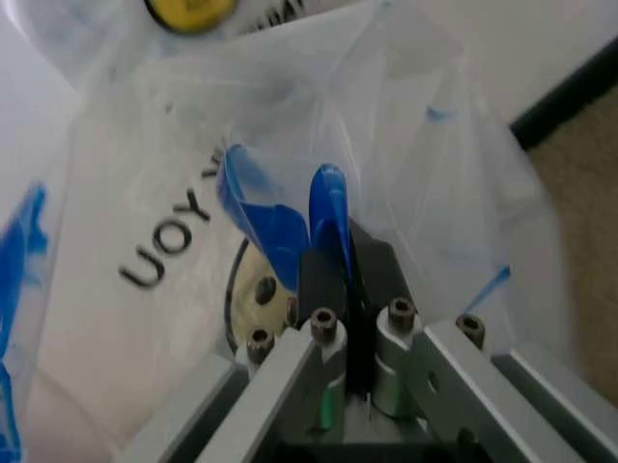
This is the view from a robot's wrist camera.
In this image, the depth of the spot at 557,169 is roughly 16.1 inches.
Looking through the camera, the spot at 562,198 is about 15.4 inches away.
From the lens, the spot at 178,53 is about 13.1 inches away.
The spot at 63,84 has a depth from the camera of 13.5 inches.
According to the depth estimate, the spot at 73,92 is 13.8 inches from the camera.
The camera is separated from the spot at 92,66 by 12.3 inches.
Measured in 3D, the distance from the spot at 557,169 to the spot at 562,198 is 1.4 inches.
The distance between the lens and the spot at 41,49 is 11.6 inches.
